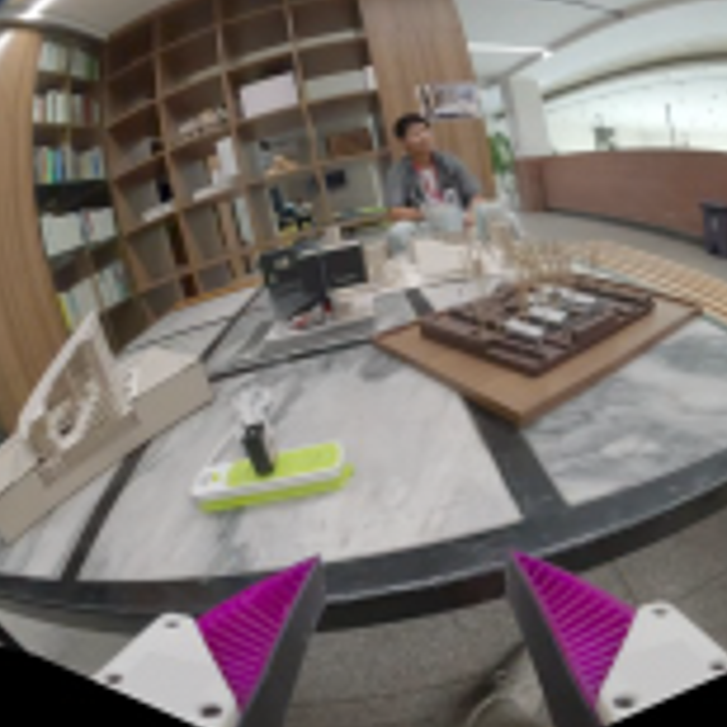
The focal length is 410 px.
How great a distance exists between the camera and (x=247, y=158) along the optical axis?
9.985 ft

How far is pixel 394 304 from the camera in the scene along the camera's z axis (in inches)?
43.36

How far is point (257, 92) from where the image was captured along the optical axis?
8.473 ft

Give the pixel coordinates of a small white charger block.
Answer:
[257,403]

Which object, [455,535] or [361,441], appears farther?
[361,441]

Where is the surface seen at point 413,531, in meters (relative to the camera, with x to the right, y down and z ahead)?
(0.046, 0.161, 0.374)

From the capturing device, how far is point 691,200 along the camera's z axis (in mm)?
3380

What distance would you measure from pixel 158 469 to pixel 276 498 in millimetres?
265

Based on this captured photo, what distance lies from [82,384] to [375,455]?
59.0 cm

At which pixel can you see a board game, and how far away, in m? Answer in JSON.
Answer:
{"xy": [526, 328], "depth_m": 0.652}

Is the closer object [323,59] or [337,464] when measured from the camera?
[337,464]

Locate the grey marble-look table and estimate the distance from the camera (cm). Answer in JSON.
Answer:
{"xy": [441, 450], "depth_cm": 48.1}

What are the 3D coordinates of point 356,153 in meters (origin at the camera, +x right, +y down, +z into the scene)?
(-0.092, -1.738, 3.099)

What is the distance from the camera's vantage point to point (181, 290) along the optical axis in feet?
12.545

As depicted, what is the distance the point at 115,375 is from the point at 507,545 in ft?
2.362

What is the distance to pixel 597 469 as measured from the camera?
1.236ft

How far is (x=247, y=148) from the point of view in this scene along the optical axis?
3136 millimetres

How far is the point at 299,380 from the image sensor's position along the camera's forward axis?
77.3 centimetres

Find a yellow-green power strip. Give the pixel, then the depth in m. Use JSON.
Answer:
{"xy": [271, 474], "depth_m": 0.461}

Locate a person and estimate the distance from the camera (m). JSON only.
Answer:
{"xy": [441, 177], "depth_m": 2.049}

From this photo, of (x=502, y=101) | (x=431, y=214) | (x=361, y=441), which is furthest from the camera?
(x=502, y=101)

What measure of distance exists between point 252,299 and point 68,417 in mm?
1083
